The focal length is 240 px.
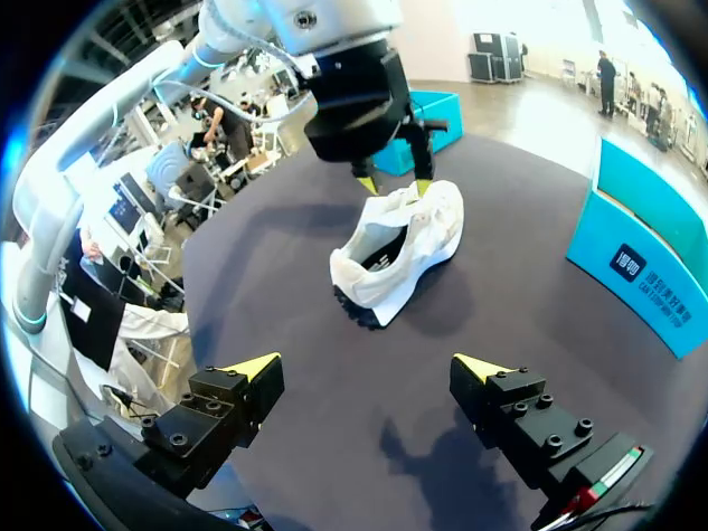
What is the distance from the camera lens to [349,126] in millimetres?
141

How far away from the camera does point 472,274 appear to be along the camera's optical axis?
1.073 feet

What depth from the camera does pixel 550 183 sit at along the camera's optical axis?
1.227 feet

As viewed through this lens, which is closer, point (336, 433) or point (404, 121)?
point (404, 121)

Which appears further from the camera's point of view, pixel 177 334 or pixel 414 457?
pixel 177 334

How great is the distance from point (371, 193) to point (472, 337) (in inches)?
15.04

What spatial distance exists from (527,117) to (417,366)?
372.2cm

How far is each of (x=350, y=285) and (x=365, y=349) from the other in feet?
0.342

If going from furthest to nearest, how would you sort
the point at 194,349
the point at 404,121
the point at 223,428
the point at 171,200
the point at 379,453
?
the point at 171,200 > the point at 194,349 > the point at 379,453 > the point at 404,121 > the point at 223,428

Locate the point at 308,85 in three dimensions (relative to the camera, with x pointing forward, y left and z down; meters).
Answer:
(0.154, 0.041, -0.152)

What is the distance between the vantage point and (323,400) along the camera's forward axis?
0.940 feet

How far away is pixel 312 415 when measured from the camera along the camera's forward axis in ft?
0.909

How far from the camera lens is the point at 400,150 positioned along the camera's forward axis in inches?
19.33

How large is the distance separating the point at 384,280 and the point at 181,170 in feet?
10.478

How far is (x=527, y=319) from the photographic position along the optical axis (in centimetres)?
25.4

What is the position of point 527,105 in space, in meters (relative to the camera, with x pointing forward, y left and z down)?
(2.399, -2.795, -2.707)

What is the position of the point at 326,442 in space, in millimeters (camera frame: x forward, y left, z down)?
(247, 41, 234)

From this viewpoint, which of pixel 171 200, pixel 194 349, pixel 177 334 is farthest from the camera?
pixel 171 200

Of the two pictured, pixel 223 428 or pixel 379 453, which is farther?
pixel 379 453

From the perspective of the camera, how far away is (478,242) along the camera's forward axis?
35.7cm

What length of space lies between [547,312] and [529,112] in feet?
12.824

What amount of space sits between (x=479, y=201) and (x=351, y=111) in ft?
1.183

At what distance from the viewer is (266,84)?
17.615 feet
